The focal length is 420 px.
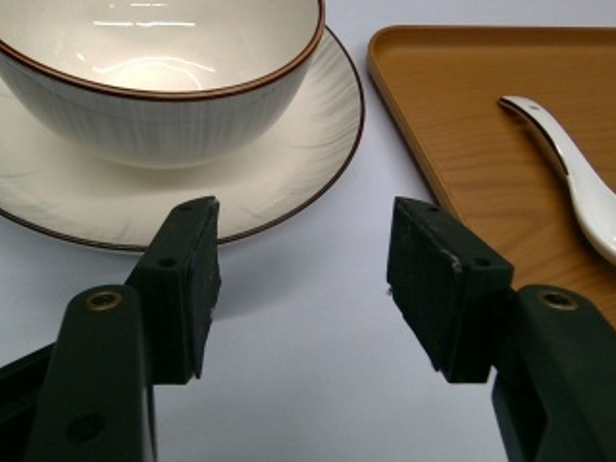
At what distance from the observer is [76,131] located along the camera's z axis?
0.12m

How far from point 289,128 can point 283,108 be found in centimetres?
5.2

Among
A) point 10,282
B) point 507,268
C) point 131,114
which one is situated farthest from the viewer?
point 10,282

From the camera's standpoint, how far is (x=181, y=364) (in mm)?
80

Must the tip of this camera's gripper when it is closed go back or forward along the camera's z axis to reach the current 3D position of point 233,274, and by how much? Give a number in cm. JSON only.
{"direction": "forward", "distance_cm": 5.0}

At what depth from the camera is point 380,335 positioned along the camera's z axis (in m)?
0.16

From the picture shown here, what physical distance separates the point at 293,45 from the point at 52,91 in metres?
0.09

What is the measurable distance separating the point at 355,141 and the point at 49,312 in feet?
0.42

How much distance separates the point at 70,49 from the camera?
6.48 inches

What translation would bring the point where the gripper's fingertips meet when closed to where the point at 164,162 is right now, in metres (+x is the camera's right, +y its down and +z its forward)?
(-0.045, -0.018, 0.029)

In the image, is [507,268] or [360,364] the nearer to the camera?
[507,268]

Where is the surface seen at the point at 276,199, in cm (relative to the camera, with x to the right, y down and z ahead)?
(-1.4, -1.3, 17.3)

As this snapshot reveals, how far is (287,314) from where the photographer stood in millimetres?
155

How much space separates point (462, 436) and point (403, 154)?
131 mm

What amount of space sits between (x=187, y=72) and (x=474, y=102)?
0.16 meters

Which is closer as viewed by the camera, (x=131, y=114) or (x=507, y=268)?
(x=507, y=268)

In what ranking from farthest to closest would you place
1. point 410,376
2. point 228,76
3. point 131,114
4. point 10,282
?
1. point 228,76
2. point 410,376
3. point 10,282
4. point 131,114

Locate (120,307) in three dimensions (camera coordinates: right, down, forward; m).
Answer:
(-0.032, 0.013, 0.068)

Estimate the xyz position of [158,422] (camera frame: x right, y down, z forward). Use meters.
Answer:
(-0.046, 0.059, 0.126)

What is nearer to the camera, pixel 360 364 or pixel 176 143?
pixel 176 143

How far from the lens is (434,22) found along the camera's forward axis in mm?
300

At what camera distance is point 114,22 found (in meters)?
0.17

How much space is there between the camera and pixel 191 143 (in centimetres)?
12.8

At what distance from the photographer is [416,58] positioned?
0.26 metres

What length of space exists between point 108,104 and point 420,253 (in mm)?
88

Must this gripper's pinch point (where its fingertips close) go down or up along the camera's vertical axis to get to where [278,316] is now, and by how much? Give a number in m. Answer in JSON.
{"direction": "down", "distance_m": 0.036}

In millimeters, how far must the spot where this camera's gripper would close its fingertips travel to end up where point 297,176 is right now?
76
